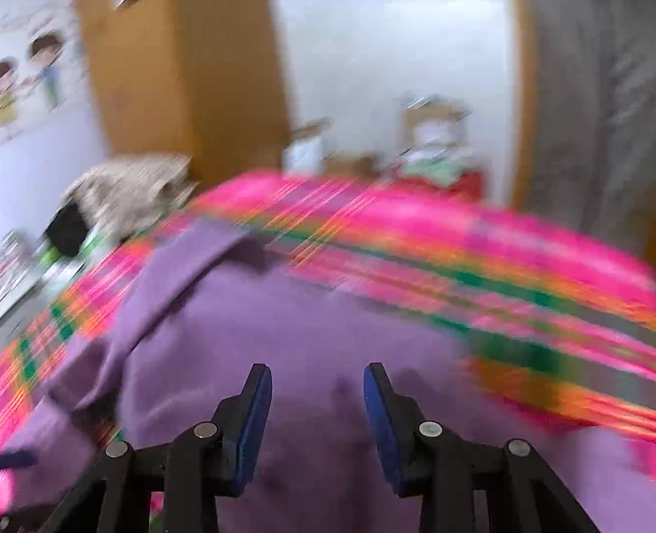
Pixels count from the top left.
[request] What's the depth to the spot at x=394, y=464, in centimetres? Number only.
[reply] 6.7
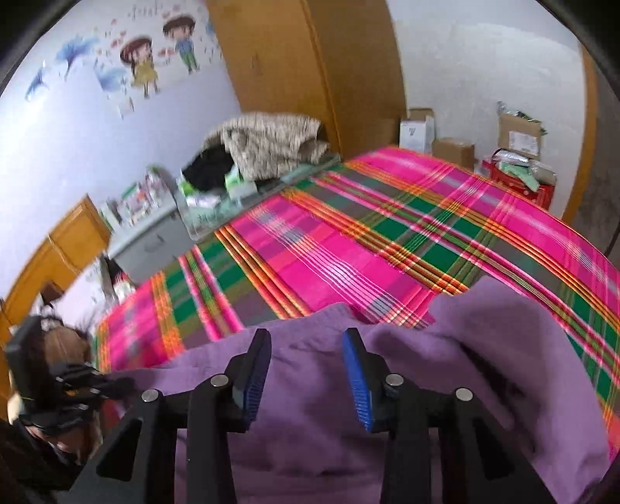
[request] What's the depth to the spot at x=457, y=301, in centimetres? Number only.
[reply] 16.6
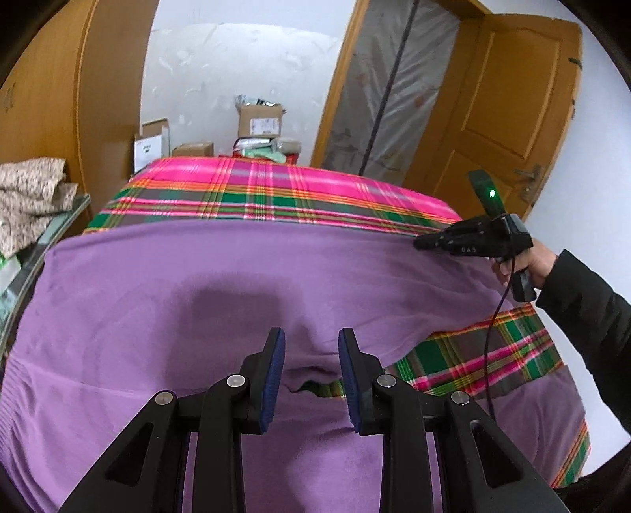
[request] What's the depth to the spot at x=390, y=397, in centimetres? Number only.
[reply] 6.9
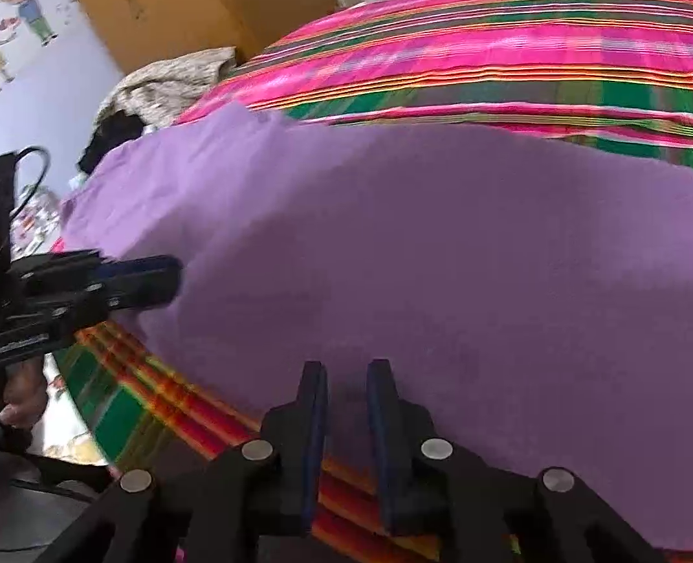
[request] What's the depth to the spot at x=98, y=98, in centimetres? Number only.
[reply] 136.3
